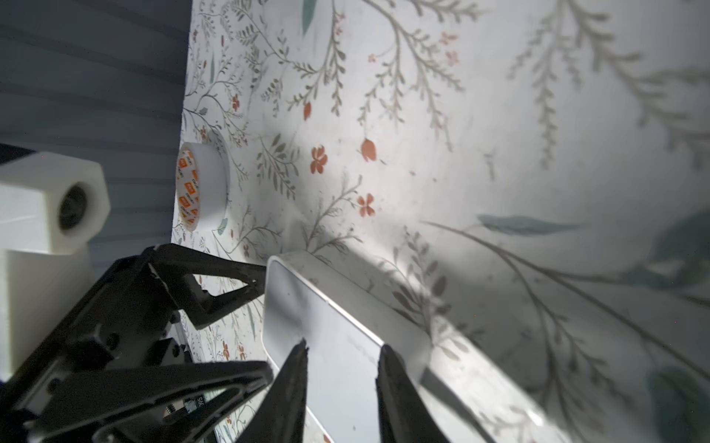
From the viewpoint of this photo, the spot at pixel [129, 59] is 340 mm away.
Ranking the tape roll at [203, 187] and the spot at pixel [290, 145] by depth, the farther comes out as the tape roll at [203, 187].
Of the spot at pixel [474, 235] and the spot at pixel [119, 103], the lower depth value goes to the spot at pixel [474, 235].
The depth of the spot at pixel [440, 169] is 102 mm.
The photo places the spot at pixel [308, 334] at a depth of 135 mm.
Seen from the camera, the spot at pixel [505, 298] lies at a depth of 89 mm.
